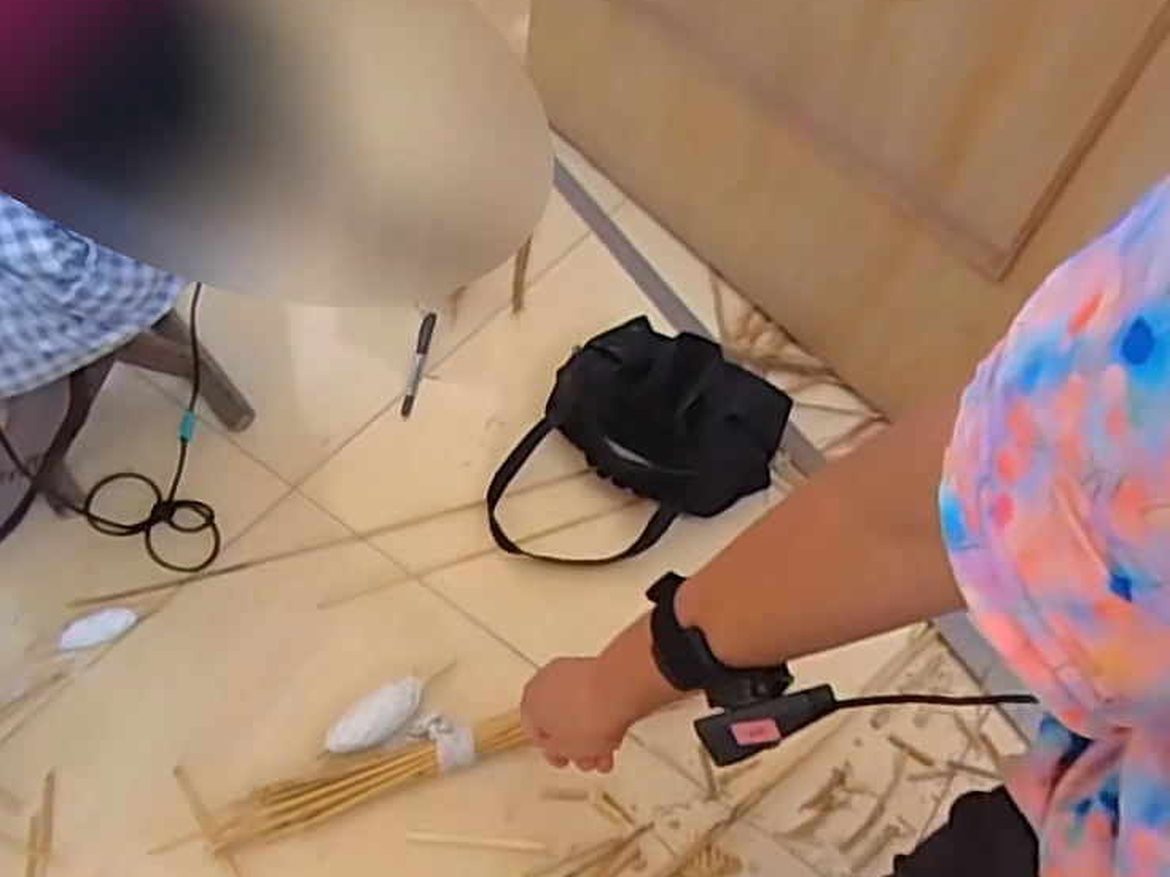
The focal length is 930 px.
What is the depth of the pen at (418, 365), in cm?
97.1
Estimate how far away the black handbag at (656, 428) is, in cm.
87.5
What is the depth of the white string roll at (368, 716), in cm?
73.8
